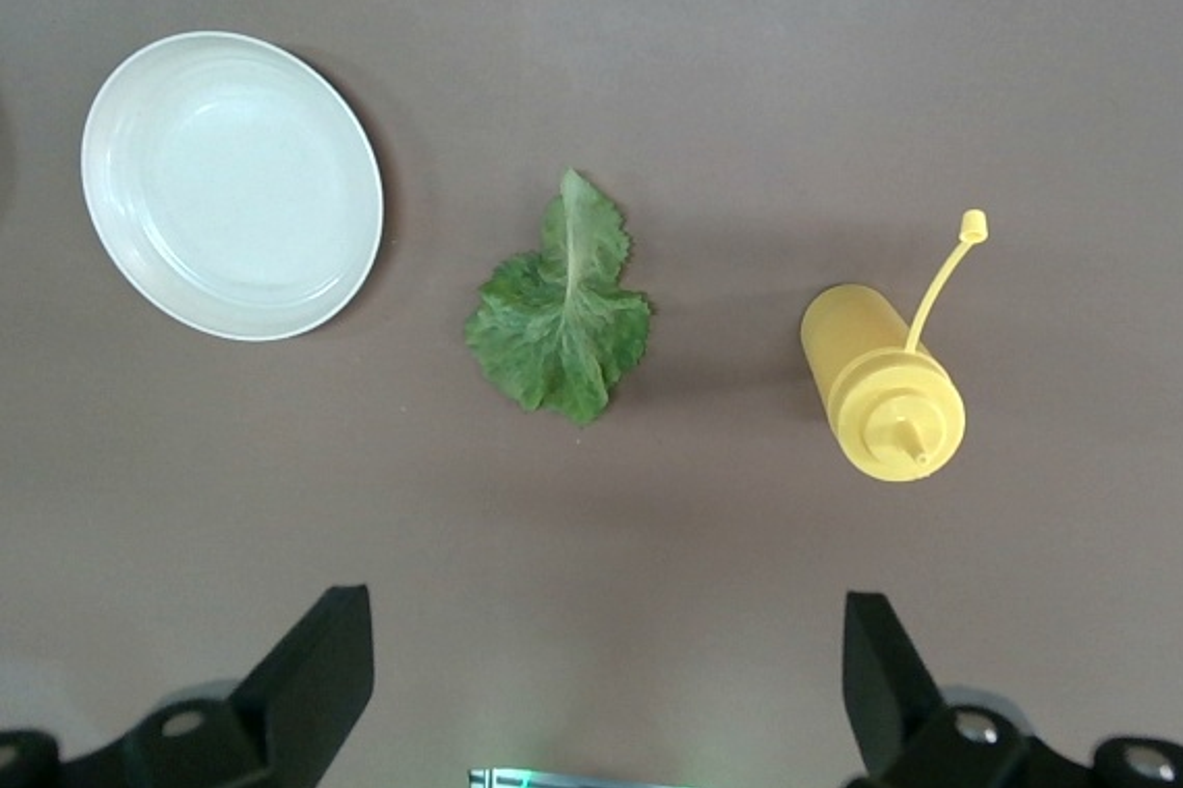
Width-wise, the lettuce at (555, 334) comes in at 10.9 cm.
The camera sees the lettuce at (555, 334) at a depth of 53.4 cm.
